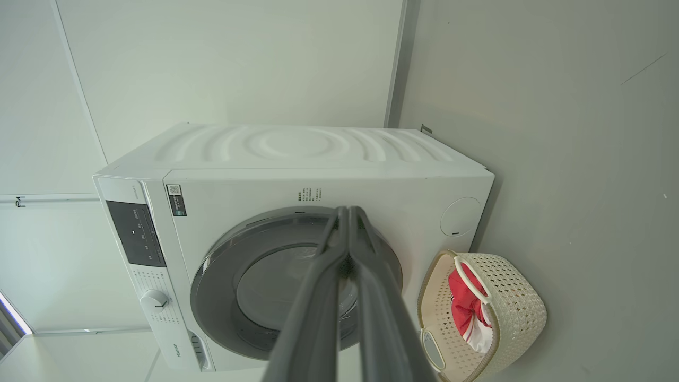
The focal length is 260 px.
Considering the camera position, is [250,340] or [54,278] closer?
[250,340]

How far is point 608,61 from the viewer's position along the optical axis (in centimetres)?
38.7

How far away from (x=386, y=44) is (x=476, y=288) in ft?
3.04

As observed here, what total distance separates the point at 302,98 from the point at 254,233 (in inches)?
27.83

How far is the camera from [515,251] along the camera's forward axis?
58.0 cm

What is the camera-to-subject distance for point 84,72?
87.9 centimetres

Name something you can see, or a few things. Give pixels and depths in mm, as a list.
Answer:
- white wall [212,63]: 910 mm

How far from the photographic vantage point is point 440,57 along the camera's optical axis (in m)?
0.88

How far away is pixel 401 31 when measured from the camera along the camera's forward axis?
98.2 cm

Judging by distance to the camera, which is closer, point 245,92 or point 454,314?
point 454,314

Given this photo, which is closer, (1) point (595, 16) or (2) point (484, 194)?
(1) point (595, 16)

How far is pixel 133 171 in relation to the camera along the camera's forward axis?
0.48 metres

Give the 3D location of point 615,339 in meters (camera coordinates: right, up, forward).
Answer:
(0.437, -0.203, 0.378)

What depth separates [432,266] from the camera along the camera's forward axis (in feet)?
2.15

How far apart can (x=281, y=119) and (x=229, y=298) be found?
72.0 centimetres

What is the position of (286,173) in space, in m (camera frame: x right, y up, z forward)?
(-0.103, 0.076, 0.523)

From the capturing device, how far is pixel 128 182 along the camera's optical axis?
1.485 ft

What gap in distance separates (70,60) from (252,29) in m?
0.65
